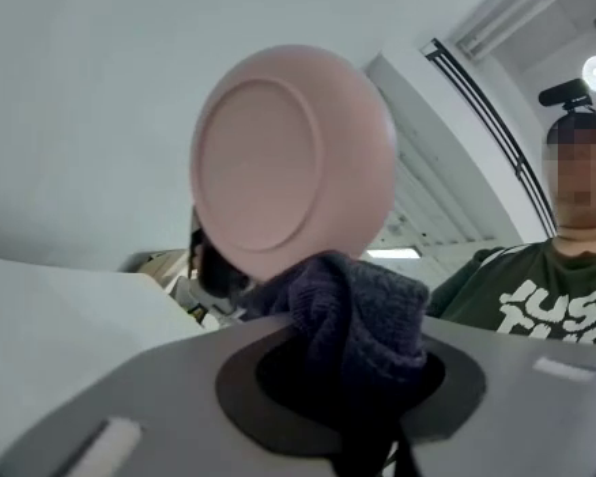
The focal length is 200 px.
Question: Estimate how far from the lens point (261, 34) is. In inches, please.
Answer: 15.3 inches from the camera.

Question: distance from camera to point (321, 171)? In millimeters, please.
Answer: It's 146 millimeters away.

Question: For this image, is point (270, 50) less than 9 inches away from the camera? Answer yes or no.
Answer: Yes.

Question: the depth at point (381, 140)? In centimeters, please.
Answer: About 13.4 centimeters from the camera.

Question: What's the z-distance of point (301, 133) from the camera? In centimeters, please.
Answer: It's 14.8 centimeters away.

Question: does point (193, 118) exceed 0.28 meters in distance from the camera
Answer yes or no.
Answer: Yes.

